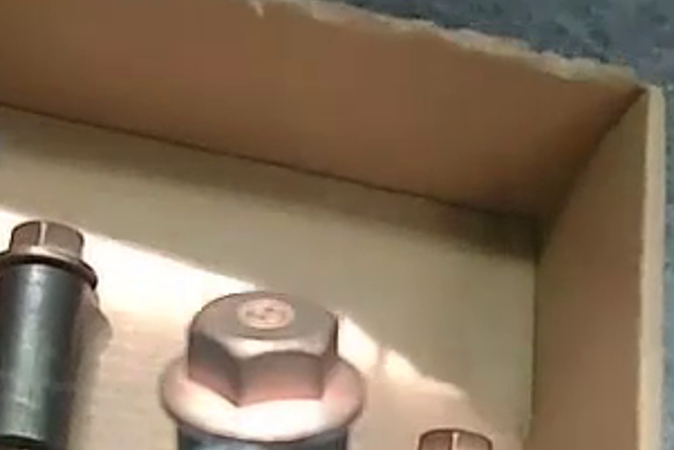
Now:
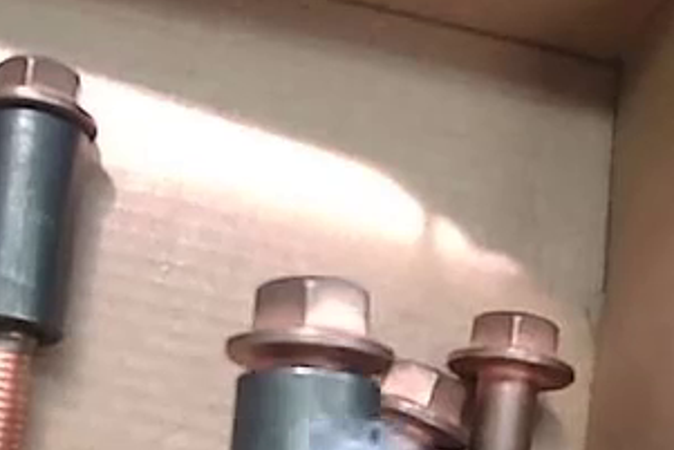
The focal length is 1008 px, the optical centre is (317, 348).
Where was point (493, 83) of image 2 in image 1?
[433, 239]
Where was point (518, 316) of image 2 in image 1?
[456, 433]
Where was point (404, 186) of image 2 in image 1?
[359, 325]
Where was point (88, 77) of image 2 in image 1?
[91, 237]
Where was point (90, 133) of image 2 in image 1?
[92, 282]
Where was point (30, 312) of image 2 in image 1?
[38, 432]
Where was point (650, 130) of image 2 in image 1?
[563, 277]
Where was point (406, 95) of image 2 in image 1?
[359, 248]
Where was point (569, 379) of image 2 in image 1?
out of view
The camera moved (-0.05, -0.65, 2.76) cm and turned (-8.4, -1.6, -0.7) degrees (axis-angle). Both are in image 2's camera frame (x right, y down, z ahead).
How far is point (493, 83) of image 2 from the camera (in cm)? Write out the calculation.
In image 1: (433, 239)
Lens distortion: small
Corrected for the turn = (433, 239) rotated by (8.4, 1.6, 0.7) degrees = (468, 87)
Shift in x = 468 − 493 = -25 px
Pixels from centre = 468 − 317 = 151 px
Depth = (focal length × move right − pixels from centre × move ahead) ÷ shift = (1008 × (-0.05) − 151 × 2.76) ÷ (-25) = (-50.4 − 416.76) ÷ (-25) = -467.16 ÷ (-25) = 18.7 cm
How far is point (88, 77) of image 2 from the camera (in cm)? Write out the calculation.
In image 1: (91, 237)
Lens distortion: small
Corrected for the turn = (91, 237) rotated by (8.4, 1.6, 0.7) degrees = (117, 82)
Shift in x = 117 − 88 = 29 px
Pixels from centre = 117 − 317 = -200 px
Depth = (focal length × move right − pixels from centre × move ahead) ÷ shift = (1008 × (-0.05) − (-200) × 2.76) ÷ 29 = (-50.4 − (-552)) ÷ 29 = 501.6 ÷ 29 = 17.3 cm
